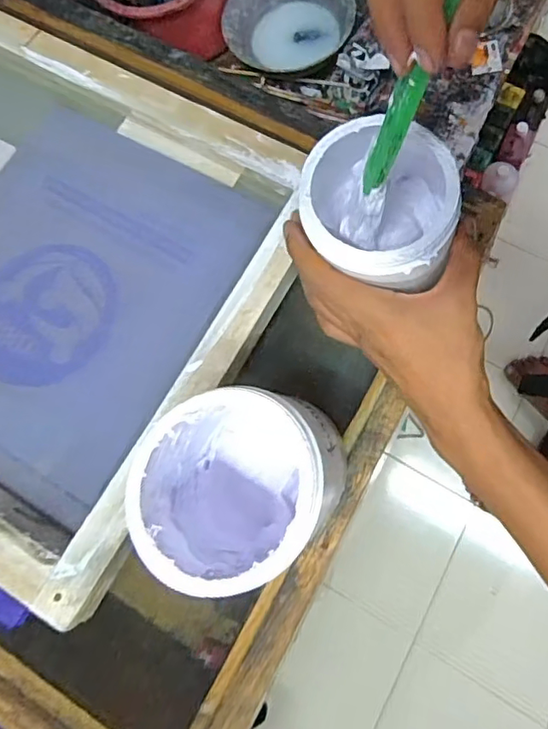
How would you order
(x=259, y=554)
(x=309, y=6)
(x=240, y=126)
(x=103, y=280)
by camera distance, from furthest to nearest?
(x=309, y=6) → (x=103, y=280) → (x=240, y=126) → (x=259, y=554)

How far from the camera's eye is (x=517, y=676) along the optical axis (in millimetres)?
1227

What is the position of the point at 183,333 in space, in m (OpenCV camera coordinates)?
(-0.070, -0.030, 0.472)

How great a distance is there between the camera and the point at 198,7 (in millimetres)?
595

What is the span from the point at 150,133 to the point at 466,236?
1.048ft

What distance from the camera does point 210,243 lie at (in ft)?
1.56

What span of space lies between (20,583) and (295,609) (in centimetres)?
17.8

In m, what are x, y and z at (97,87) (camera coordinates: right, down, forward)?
(-0.154, -0.246, 0.479)

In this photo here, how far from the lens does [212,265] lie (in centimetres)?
47.4

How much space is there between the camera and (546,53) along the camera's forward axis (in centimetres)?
114.0

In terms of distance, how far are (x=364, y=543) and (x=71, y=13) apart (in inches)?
48.46

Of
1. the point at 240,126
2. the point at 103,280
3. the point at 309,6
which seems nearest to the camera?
the point at 240,126

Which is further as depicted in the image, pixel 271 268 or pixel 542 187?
pixel 542 187

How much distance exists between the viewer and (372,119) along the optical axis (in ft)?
1.01

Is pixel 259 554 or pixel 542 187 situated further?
pixel 542 187

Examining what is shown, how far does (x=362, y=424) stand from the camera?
433 millimetres

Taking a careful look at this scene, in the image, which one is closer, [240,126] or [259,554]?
[259,554]

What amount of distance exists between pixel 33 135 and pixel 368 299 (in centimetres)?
38.4

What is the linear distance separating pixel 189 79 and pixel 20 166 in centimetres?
17.1

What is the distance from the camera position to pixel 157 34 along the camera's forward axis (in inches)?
24.29

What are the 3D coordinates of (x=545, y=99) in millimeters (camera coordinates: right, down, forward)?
(646, -633, 1114)

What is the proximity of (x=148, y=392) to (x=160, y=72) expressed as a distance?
0.30 m

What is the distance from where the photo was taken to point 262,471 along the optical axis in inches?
17.67
